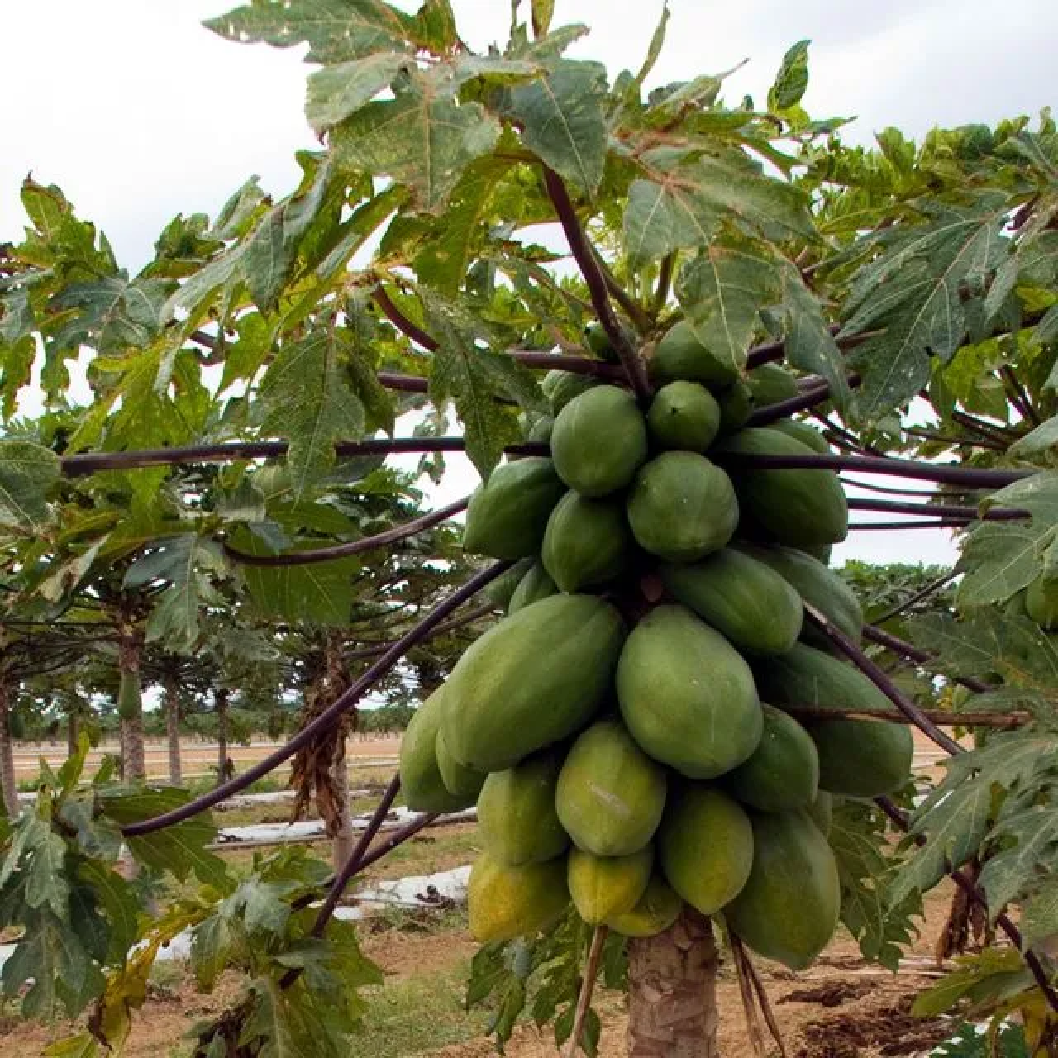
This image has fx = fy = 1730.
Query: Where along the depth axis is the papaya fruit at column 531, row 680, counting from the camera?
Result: 200 cm.
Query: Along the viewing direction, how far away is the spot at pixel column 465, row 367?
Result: 205 cm.
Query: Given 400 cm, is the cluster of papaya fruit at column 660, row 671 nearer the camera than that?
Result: Yep.
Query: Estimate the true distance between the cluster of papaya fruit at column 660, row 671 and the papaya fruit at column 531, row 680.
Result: 15 cm.
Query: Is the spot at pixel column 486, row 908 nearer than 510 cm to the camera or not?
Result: Yep.
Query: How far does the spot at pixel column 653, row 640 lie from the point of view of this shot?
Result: 202 cm.
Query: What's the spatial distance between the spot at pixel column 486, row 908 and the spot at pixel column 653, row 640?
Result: 38 cm.
